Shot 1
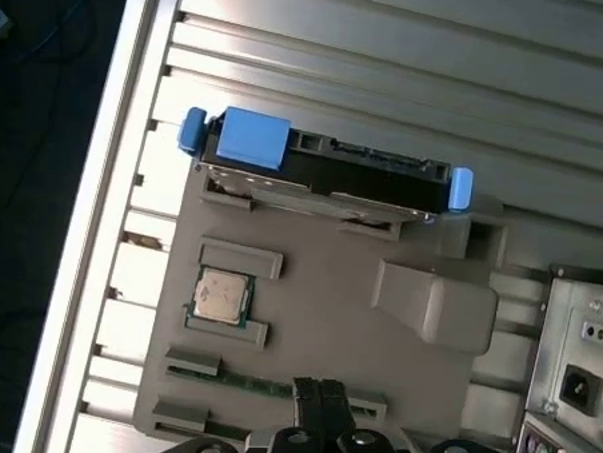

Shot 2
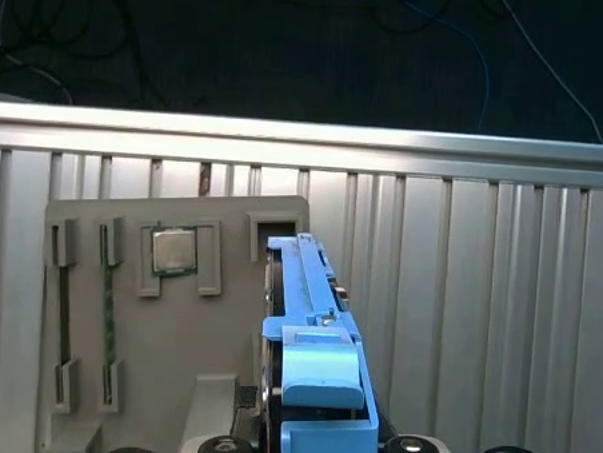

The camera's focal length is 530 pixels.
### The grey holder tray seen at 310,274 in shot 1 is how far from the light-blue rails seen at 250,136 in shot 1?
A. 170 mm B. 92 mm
A

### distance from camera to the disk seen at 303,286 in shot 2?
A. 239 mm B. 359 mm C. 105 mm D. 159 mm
D

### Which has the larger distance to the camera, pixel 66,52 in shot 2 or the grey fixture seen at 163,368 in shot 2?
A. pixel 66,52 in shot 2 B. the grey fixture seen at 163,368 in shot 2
A

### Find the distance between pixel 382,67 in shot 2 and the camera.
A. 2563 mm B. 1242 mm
B

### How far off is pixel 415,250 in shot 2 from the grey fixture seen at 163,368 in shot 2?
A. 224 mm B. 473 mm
A

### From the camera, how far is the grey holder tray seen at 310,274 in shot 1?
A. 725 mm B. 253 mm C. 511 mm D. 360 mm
D

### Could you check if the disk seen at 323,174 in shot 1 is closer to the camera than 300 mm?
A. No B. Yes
B

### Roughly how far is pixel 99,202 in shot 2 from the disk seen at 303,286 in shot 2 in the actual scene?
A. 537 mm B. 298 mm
B

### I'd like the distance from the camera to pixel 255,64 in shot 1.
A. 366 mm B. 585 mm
A

